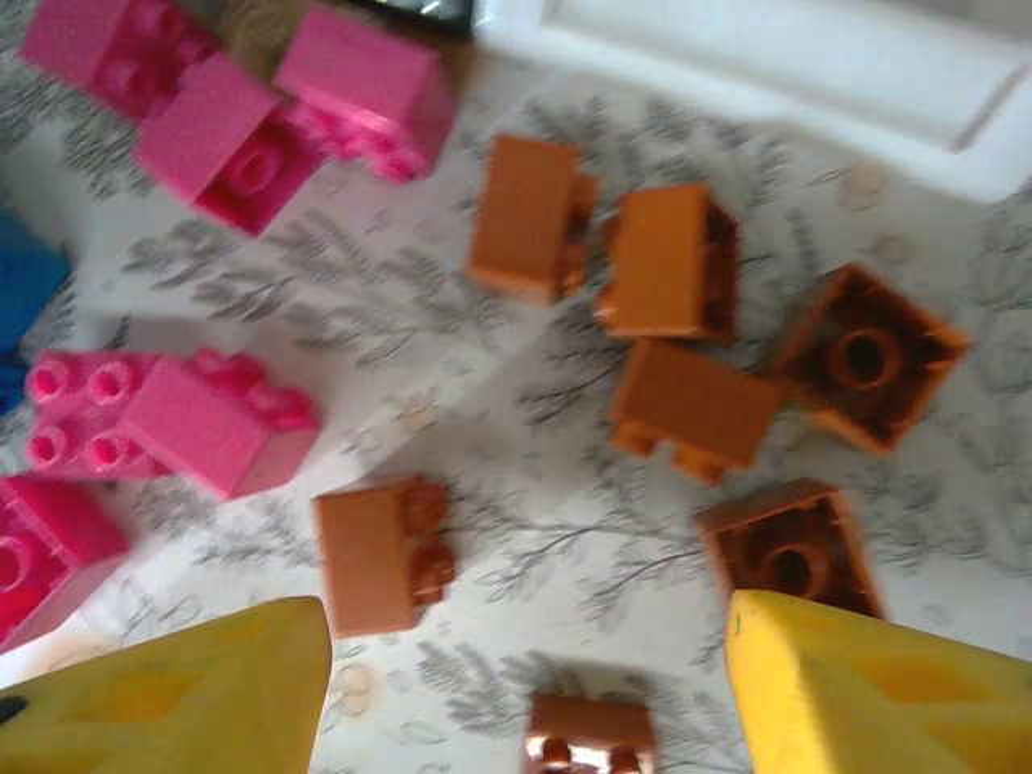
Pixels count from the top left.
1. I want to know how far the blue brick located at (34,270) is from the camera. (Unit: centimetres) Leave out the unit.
16.2
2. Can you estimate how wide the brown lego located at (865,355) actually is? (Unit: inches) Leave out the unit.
1.3
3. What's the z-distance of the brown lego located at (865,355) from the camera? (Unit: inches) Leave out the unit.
5.6
